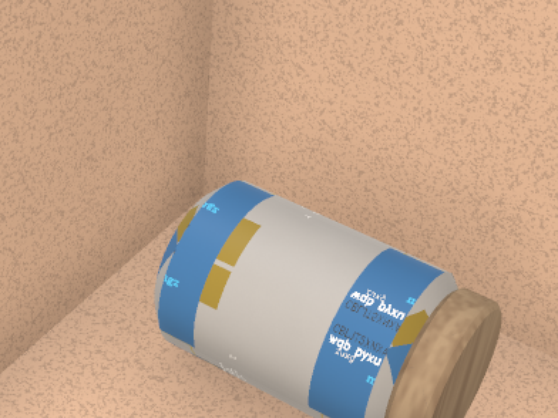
Relative to the camera, the jar at (326, 319) sits at a depth of 40.5 cm.
In camera coordinates, pixel (74, 157) has a depth of 43.7 cm.
Measured in 3D, the distance from the jar at (326, 319) to pixel (59, 265) is 10.9 cm.
In this image, the depth of pixel (59, 265) is roughly 45.6 cm.
Of pixel (180, 131) and pixel (451, 320), the more distant from the viewpoint is pixel (180, 131).
